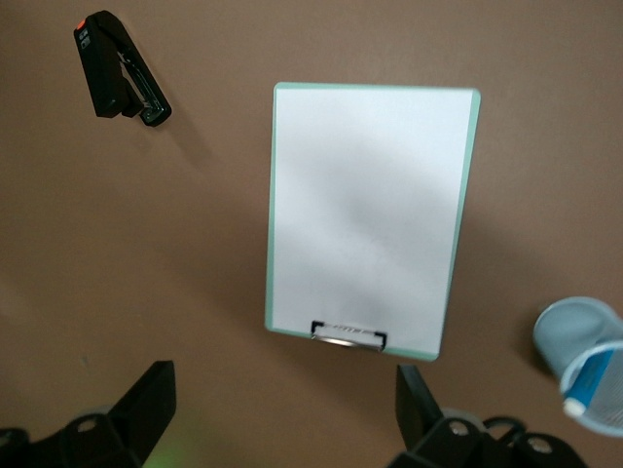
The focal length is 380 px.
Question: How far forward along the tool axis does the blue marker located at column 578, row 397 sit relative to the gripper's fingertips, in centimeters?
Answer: Roughly 14 centimeters

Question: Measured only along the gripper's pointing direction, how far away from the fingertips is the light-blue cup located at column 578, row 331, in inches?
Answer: Roughly 7 inches

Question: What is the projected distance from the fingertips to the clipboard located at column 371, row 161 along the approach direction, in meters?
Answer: Roughly 0.27 meters

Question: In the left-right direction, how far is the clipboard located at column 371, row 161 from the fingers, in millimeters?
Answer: Right: 77 millimeters

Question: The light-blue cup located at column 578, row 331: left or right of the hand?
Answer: Right

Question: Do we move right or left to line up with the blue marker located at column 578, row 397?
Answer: Right

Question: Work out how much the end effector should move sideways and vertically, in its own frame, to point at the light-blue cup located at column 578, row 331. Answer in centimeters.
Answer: Right: 26 centimeters and down: 5 centimeters

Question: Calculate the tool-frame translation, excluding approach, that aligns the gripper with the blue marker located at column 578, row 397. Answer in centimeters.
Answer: Right: 24 centimeters and down: 9 centimeters

